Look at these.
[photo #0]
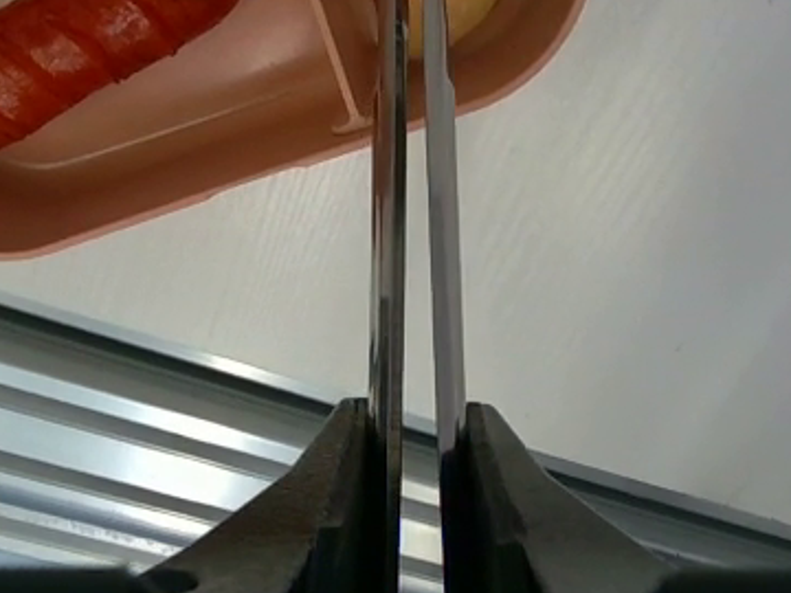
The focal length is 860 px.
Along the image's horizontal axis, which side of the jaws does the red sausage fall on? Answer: left
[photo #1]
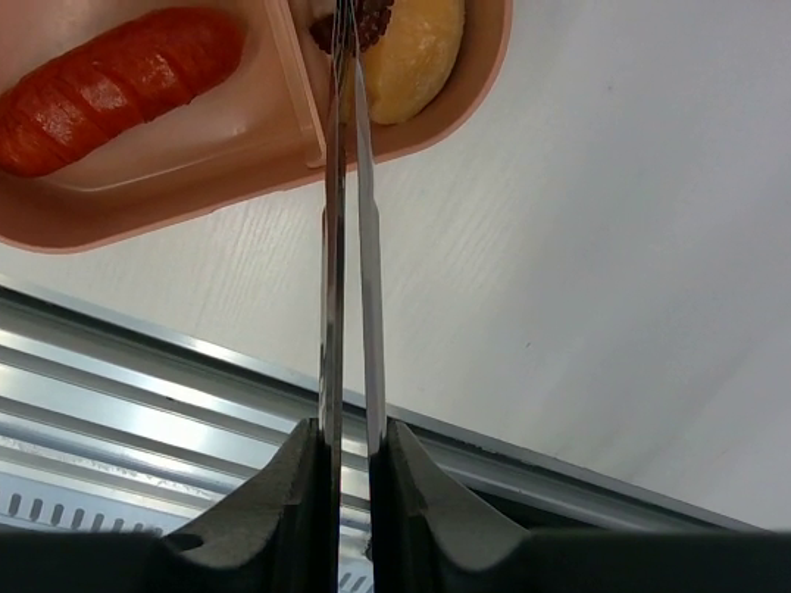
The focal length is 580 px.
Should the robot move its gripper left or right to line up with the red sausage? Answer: left
